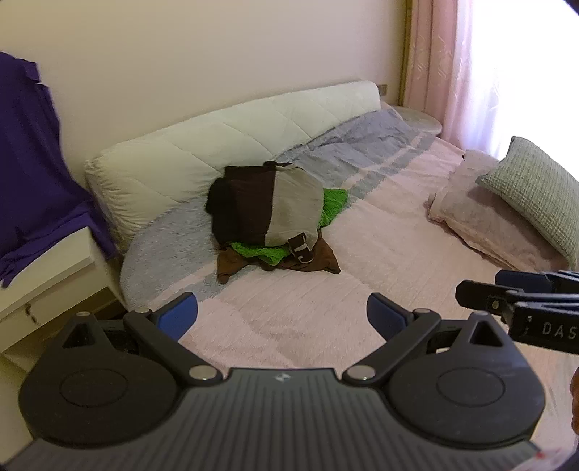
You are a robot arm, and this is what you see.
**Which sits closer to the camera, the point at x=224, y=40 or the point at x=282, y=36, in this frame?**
the point at x=224, y=40

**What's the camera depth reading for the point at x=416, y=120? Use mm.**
1486 mm

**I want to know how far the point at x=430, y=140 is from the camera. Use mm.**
1256 mm

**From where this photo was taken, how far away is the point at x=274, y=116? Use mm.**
1024 mm

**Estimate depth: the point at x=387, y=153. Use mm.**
1143 mm

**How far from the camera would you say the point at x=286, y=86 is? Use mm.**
1146 mm

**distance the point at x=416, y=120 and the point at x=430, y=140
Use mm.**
326 mm

